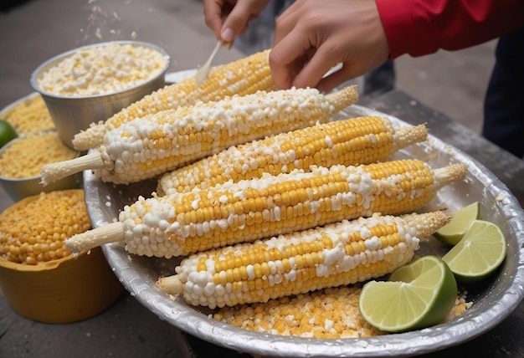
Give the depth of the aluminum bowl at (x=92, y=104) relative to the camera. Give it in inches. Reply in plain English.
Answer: Roughly 21.2 in from the viewpoint.
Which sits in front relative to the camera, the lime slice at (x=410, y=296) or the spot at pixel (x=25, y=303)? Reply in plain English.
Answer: The lime slice at (x=410, y=296).
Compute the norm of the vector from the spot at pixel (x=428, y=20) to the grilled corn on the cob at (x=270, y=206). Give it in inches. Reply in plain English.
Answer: 6.9 in
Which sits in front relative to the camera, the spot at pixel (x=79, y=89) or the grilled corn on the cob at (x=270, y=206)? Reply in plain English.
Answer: That would be the grilled corn on the cob at (x=270, y=206).
